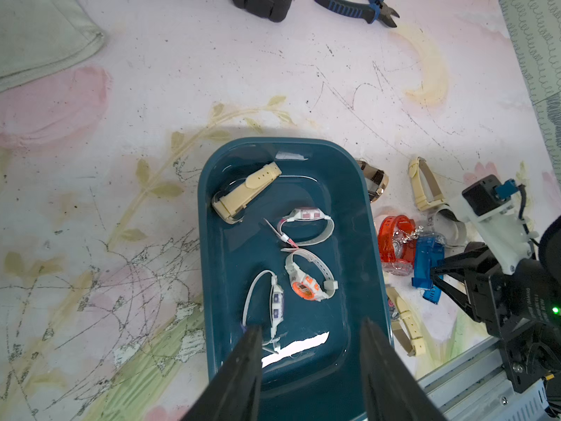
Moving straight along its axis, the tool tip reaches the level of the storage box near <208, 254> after 0.09 metres.
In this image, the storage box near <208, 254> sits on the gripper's left.
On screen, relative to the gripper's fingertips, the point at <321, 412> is lower.
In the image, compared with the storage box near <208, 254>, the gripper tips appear lower.
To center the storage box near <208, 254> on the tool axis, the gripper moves 0.08 metres to the left and 0.03 metres down.
